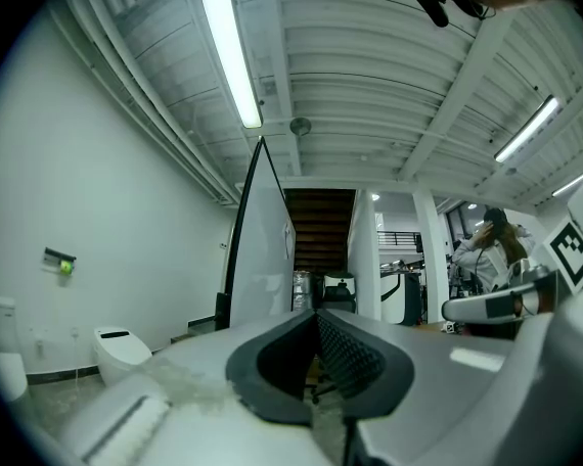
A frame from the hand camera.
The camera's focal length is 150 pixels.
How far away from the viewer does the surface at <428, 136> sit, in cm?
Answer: 122.8 cm
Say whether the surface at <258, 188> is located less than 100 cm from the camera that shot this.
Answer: Yes
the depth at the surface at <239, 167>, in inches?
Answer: 94.8 in
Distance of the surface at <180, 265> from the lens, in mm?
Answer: 2142 mm
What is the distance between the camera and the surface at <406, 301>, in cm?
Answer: 182.2 cm
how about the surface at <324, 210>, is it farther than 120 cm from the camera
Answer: Yes
